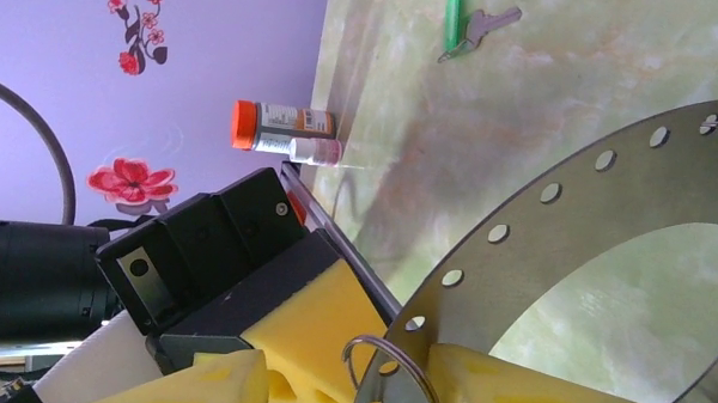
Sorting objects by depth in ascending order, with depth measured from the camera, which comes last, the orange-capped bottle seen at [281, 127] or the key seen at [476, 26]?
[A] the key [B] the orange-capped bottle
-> B
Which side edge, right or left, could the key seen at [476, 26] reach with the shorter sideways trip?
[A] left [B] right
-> B
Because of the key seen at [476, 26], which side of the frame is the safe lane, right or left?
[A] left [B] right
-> A
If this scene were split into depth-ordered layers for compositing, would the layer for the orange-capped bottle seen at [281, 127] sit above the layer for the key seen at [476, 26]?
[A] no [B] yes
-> A
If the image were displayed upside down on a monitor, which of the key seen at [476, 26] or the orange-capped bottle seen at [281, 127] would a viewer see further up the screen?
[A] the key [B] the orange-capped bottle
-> B
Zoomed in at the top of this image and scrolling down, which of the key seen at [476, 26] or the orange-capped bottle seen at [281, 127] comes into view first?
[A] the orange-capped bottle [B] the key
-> B
